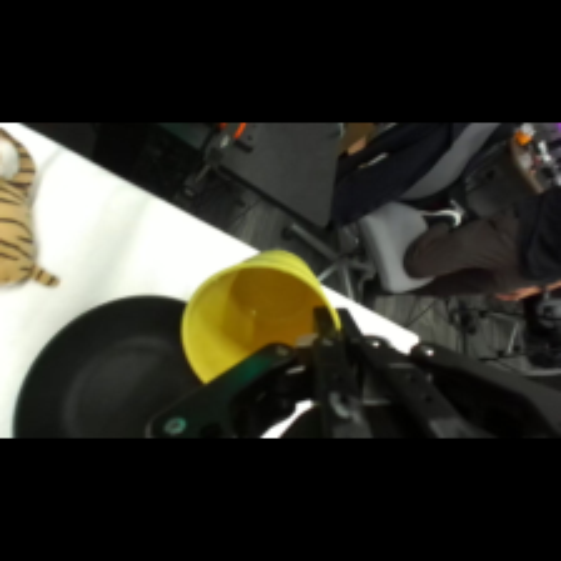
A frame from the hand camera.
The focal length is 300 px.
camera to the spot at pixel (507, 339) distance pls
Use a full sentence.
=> The spot at pixel (507, 339) has a depth from the camera of 306.2 cm.
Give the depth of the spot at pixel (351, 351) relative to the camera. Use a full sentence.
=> Looking through the camera, the spot at pixel (351, 351) is about 12.2 cm away.
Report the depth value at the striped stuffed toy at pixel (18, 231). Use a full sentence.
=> From where the picture was taken, the striped stuffed toy at pixel (18, 231) is about 22.4 cm away.
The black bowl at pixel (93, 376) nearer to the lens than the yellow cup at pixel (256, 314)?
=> no
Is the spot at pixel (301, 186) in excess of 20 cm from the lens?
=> yes
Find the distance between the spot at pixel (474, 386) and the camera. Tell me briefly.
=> The spot at pixel (474, 386) sits 9.8 cm from the camera.
